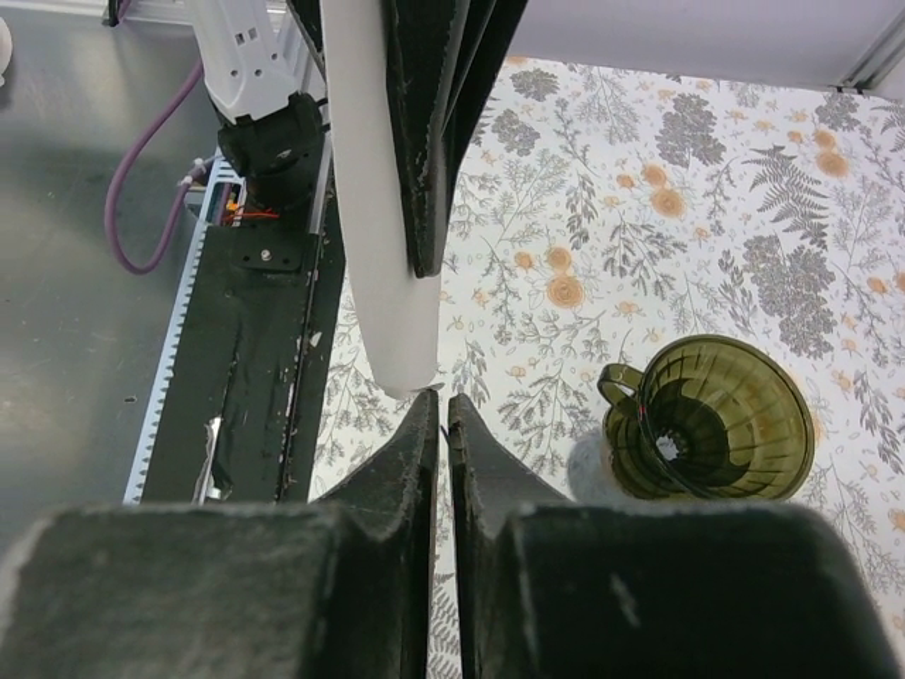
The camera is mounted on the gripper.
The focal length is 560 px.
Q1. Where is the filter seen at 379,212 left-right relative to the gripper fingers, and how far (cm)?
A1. 1.3 to the left

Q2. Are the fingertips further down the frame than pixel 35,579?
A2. no

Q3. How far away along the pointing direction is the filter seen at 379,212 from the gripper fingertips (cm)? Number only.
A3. 1.8

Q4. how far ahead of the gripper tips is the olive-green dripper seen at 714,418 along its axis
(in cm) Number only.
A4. 11.2

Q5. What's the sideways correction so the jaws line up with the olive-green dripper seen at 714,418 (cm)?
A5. 18.2 to the right

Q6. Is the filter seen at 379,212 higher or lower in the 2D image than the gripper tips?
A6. higher

